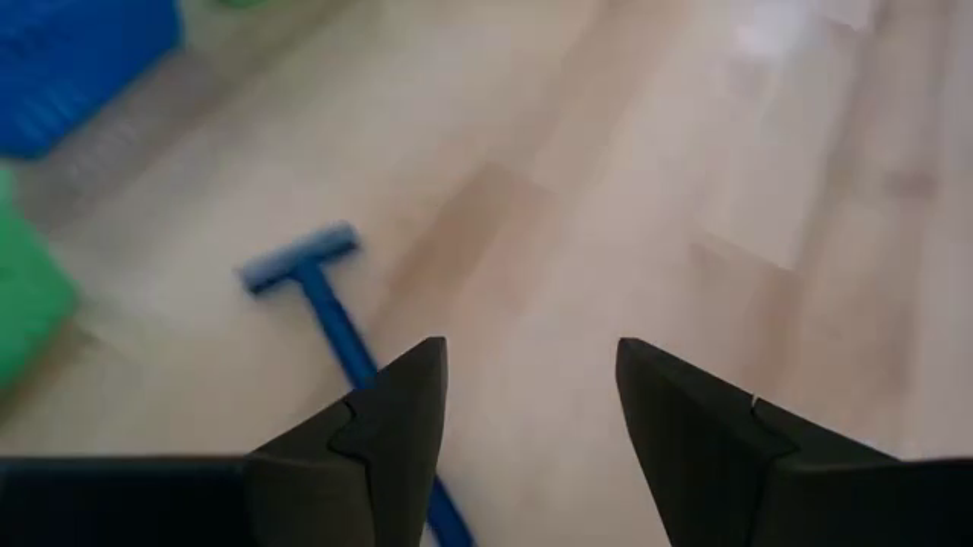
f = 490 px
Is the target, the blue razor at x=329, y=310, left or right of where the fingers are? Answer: Left
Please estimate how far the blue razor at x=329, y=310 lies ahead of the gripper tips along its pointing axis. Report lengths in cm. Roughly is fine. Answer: 5 cm
